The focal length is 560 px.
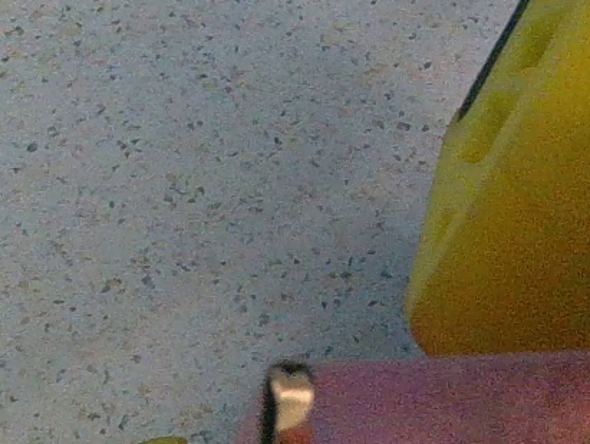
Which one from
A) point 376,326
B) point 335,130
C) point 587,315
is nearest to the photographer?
point 587,315

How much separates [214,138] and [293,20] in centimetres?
5.6

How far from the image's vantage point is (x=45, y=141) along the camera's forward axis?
17.6cm

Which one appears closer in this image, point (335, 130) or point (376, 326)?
point (376, 326)

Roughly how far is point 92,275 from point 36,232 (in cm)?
2.2

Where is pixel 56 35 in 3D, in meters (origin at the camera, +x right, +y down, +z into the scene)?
(-0.080, -0.063, 0.191)

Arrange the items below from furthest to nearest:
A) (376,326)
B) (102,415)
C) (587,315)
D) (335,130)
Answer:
(335,130)
(376,326)
(102,415)
(587,315)

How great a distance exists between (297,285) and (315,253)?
0.012 meters

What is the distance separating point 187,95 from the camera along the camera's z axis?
189 mm

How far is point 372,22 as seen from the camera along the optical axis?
21.2cm

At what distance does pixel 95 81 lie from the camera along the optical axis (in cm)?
18.6

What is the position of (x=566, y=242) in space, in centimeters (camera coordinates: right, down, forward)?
(3.1, 0.2, 6.5)

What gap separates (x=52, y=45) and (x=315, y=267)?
0.377 ft

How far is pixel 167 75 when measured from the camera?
191mm

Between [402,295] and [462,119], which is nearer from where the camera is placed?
[462,119]

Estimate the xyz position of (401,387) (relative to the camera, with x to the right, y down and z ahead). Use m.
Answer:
(0.011, 0.016, 0.055)

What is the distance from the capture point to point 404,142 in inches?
7.63

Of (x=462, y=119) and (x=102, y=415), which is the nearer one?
(x=462, y=119)

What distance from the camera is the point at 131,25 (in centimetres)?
19.6

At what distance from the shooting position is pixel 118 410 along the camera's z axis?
14.9 centimetres

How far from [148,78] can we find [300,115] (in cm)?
5.2

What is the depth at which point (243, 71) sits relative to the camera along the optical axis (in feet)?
0.642

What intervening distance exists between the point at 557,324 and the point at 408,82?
0.495ft
